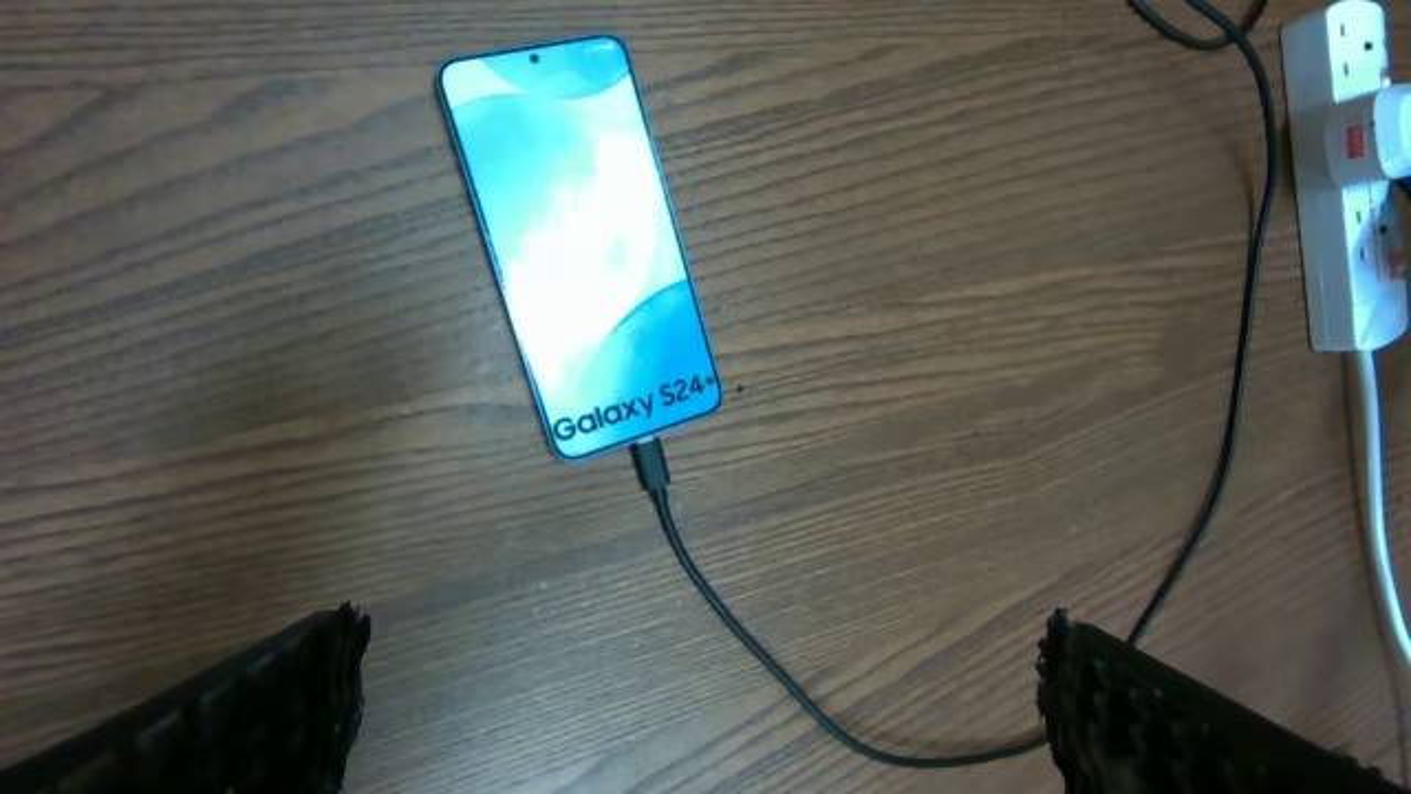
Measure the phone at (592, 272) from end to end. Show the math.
Physical span ≈ 15.6 cm
Edge pixels: (526, 48), (641, 437)
Apparent span = √((641 − 526)² + (437 − 48)²) = 406 px
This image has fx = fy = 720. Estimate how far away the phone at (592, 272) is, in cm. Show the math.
Depth = focal length × physical span / apparent span = 720 × 15.6 / 406 = 27.7 cm
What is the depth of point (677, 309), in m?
0.297
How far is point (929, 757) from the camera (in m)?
0.367
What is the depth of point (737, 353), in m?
0.317
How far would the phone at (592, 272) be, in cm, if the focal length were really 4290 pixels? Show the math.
Depth = focal length × physical span / apparent span = 4290 × 15.6 / 406 = 164.8 cm
